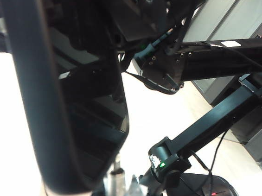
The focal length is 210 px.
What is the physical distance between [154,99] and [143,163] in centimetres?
212.3

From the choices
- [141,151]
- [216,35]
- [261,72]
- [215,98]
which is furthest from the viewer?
[215,98]

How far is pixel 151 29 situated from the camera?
148 millimetres

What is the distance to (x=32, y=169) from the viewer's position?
417 mm

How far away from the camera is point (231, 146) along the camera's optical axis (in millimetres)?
3162

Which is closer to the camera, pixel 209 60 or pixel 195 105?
pixel 209 60

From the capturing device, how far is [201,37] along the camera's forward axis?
372.4 centimetres

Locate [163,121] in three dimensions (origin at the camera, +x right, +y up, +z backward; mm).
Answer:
(357, -264, -2329)

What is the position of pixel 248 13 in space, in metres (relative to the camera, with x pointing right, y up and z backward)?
(1.817, 1.303, -3.196)

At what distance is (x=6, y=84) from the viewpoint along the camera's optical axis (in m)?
0.567

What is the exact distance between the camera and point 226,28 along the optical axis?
3.420 m

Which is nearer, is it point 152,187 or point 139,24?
point 139,24

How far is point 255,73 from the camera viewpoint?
39.0 cm

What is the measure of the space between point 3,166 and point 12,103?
0.180 m

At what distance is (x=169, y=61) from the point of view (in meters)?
0.321

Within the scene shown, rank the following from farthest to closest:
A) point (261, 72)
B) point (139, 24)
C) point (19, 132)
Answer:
point (19, 132) > point (261, 72) > point (139, 24)

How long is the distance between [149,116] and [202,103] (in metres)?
1.645

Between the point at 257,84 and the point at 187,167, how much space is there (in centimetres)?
21.6

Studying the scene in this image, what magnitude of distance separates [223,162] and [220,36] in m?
2.063

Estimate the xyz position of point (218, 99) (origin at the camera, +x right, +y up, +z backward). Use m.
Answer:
(1.699, -0.027, -4.045)

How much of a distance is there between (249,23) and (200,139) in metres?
3.422

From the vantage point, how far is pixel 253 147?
3.628 m

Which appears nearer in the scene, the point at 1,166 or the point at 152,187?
the point at 1,166
